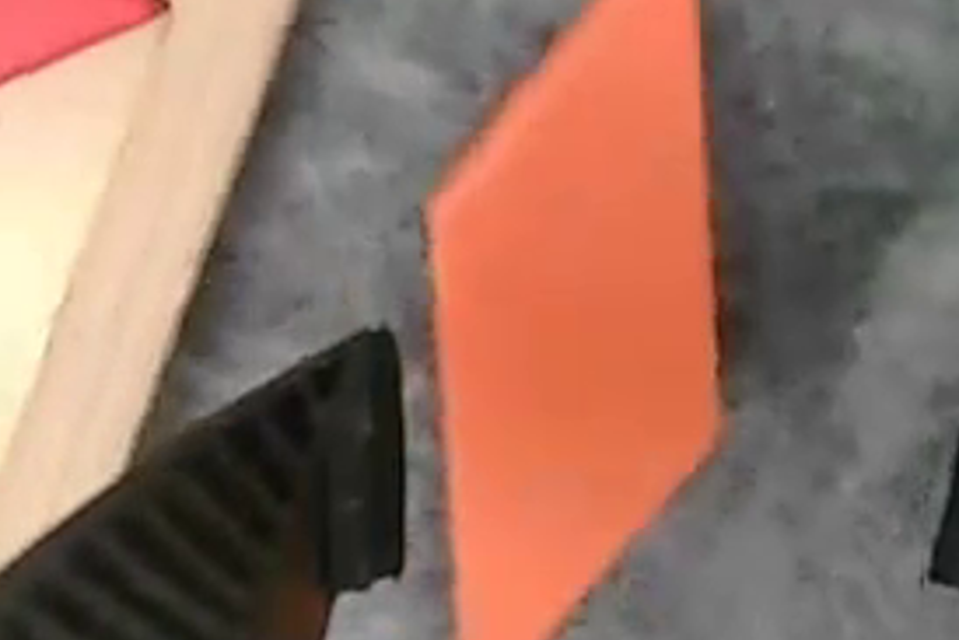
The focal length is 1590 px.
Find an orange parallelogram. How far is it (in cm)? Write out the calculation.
Location: (579, 313)
Edge pixels: (431, 320), (714, 305)
Apparent size = sqrt((714 - 431)^2 + (320 - 305)^2) = 283 px
Real size ≈ 2.6 cm
Depth = focal length * real size / apparent size = 1590 * 2.6 / 283 = 14.6 cm
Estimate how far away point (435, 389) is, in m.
0.153
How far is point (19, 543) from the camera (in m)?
0.143
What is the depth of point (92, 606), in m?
0.095
